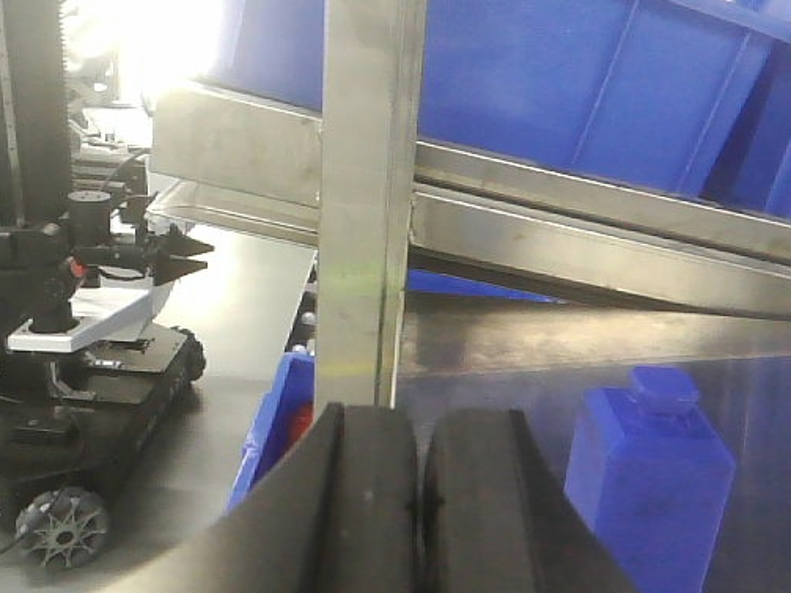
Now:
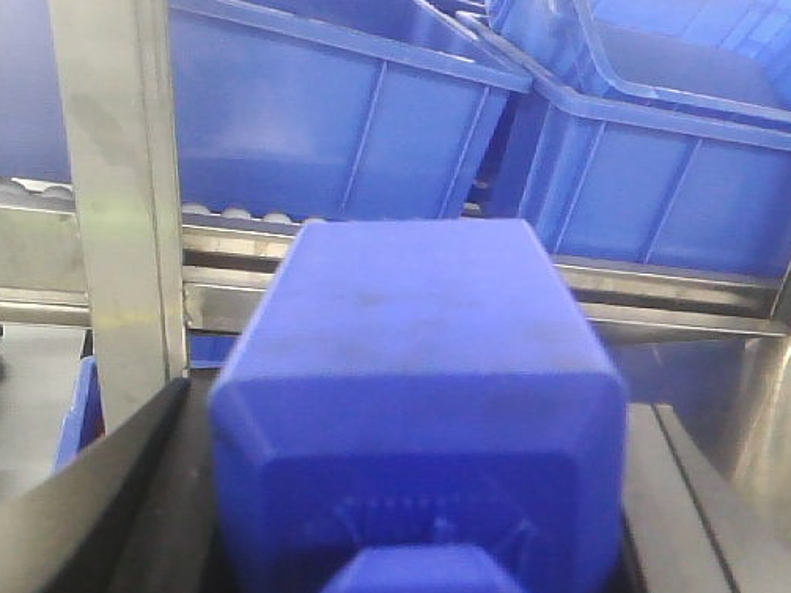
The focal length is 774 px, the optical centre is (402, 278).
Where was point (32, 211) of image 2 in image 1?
[278, 112]
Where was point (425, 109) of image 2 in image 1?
[675, 56]
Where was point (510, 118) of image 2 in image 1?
[767, 84]
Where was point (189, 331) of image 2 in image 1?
[411, 247]
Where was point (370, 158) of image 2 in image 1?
[610, 107]
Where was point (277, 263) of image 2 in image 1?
[506, 193]
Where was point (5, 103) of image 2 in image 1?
[266, 16]
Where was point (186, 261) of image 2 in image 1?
[415, 179]
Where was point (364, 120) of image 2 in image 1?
[607, 63]
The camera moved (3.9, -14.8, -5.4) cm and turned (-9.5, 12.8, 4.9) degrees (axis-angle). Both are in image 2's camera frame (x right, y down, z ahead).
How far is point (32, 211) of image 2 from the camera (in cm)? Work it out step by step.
Match in image 1: (278, 112)
Lens distortion: small
With the camera's turn undone = (278, 112) rotated by (9.5, -12.8, -4.9) degrees = (57, -25)
Disparity in y = -25 − 211 = -236 px
Pixels from centre = -25 − 278 = -303 px
Depth = (focal length × move down − pixels from centre × move ahead) ÷ disparity = (774 × (-14.8) − (-303) × (-5.4)) ÷ (-236) = (-11455.2 − 1636.2) ÷ (-236) = -13091.4 ÷ (-236) = 55.5 cm
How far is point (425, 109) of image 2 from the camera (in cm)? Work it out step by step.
Match in image 1: (675, 56)
Lens distortion: small
With the camera's turn undone = (675, 56) rotated by (9.5, -12.8, -4.9) degrees = (478, -92)
Disparity in y = -92 − 109 = -201 px
Pixels from centre = -92 − 278 = -370 px
Depth = (focal length × move down − pixels from centre × move ahead) ÷ disparity = (774 × (-14.8) − (-370) × (-5.4)) ÷ (-201) = (-11455.2 − 1998) ÷ (-201) = -13453.2 ÷ (-201) = 66.9 cm
